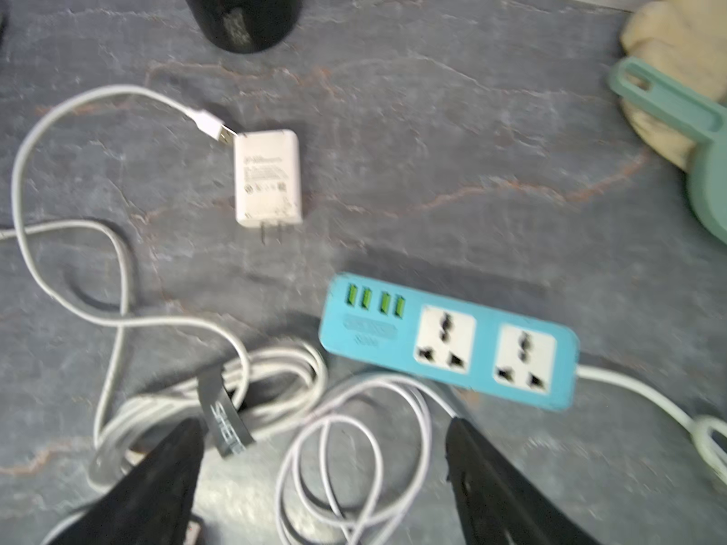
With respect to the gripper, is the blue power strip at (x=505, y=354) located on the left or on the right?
Right.
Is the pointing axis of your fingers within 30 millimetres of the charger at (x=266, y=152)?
No.
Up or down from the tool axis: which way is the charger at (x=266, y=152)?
Up.
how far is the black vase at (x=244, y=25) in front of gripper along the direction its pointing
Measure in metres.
0.217 metres.
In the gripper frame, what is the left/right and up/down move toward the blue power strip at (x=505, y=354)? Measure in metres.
0.115 metres to the right and 0.042 metres down.
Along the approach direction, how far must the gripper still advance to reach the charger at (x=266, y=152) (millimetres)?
167 millimetres.
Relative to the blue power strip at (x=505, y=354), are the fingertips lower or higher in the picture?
Lower.
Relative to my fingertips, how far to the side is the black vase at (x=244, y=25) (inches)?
2.3 inches to the left.
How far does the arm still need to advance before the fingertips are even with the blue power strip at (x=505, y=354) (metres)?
0.086 metres.
